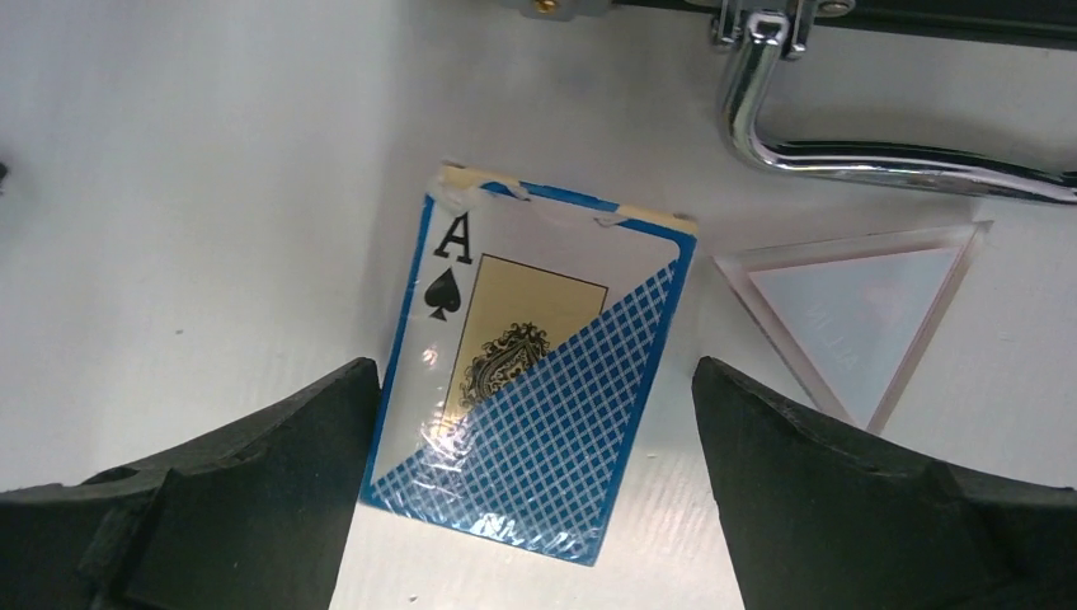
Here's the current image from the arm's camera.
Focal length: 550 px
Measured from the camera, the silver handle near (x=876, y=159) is 14 cm away.
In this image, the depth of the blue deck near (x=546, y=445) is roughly 15 cm.
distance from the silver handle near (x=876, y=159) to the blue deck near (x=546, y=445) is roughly 11 cm
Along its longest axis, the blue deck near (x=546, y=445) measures 10 cm.
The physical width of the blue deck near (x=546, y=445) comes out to 7 cm.
